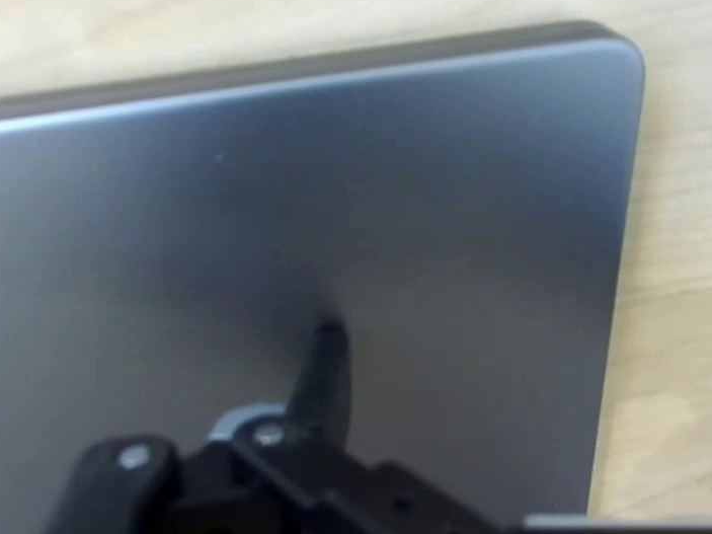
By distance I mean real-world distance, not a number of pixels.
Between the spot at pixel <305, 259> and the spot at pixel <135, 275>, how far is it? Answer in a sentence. My estimate is 3.3 centimetres.
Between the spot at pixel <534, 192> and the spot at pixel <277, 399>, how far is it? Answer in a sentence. My estimate is 7.4 centimetres.
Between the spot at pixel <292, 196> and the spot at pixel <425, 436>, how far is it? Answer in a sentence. My estimate is 7.9 centimetres.
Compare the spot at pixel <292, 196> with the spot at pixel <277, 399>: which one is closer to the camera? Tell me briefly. The spot at pixel <292, 196>.
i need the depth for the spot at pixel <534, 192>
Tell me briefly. Estimated at 15.4 centimetres.
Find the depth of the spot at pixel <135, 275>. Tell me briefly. Maybe 15.0 centimetres.
